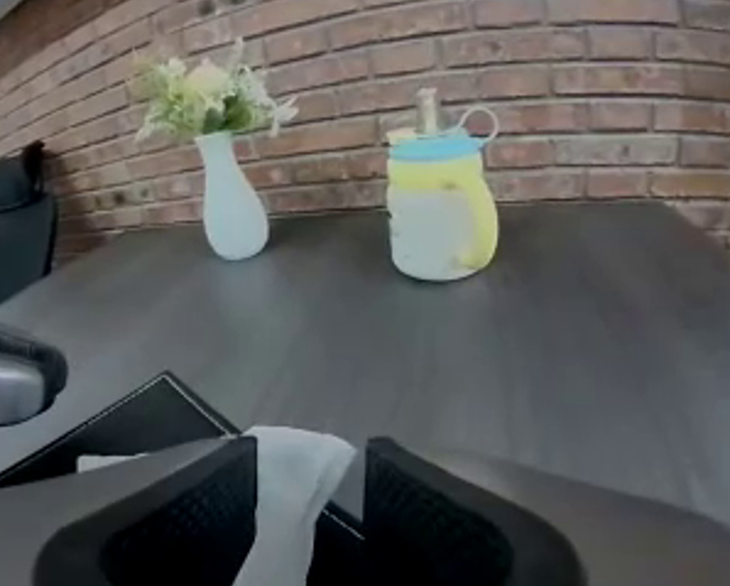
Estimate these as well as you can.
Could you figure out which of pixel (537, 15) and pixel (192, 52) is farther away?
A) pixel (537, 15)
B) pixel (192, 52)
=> B)
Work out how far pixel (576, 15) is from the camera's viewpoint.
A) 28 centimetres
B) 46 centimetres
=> B)
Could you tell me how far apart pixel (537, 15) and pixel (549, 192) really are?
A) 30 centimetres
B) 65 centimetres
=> A)
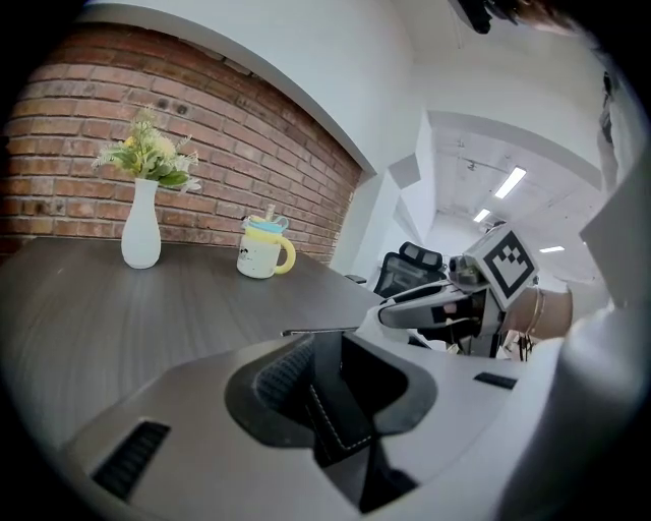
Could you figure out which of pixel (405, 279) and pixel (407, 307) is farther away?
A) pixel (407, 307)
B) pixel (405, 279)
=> B)
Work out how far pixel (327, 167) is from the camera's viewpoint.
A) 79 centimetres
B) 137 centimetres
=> A)
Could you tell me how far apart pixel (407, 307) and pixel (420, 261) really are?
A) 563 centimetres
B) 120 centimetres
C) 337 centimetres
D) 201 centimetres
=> B)
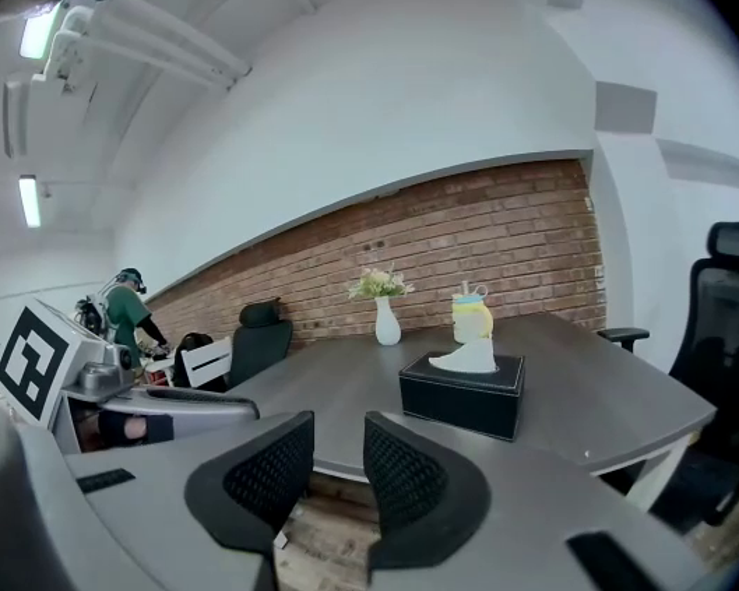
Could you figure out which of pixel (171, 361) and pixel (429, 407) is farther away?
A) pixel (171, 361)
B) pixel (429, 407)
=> A)
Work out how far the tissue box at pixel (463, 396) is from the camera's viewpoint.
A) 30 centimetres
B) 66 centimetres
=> A)
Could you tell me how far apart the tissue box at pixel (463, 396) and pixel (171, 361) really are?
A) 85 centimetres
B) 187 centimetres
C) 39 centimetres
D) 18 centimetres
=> B)
